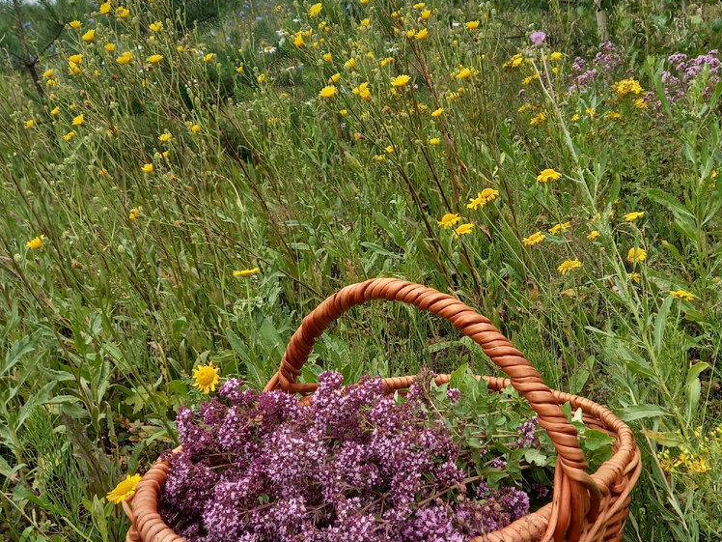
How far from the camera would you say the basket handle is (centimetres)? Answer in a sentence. From the viewpoint of this photo, the basket handle is 77.9 centimeters away.
